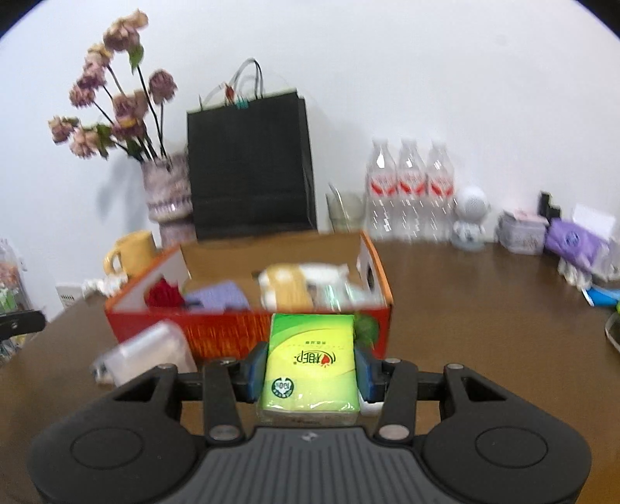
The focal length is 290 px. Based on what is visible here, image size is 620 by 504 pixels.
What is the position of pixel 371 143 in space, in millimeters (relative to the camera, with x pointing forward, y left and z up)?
(565, -132, 293)

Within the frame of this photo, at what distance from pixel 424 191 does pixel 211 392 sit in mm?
575

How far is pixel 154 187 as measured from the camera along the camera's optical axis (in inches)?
21.68

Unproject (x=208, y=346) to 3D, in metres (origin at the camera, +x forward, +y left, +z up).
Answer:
(0.288, 0.109, -0.071)

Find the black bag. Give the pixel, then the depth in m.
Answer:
(250,167), 0.521 m

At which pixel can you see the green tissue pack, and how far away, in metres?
(312, 365), 0.121 metres

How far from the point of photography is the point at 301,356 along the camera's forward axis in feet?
0.41

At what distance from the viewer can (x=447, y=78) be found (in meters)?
0.46

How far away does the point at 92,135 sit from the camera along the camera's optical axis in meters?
0.42

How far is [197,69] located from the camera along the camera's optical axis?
1.730ft

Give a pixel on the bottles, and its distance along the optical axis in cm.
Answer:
[411,186], 53.8 cm

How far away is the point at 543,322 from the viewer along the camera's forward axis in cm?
30.1

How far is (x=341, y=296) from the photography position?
0.956 feet

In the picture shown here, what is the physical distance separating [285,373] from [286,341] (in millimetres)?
17

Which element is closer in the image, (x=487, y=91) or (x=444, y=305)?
(x=444, y=305)

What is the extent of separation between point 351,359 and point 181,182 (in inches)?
23.45

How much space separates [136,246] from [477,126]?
2.591 feet

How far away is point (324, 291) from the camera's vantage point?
0.991 ft

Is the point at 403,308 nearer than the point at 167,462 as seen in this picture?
No

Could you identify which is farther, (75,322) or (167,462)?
(75,322)

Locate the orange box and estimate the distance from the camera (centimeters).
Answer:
(248, 333), 27.5 centimeters
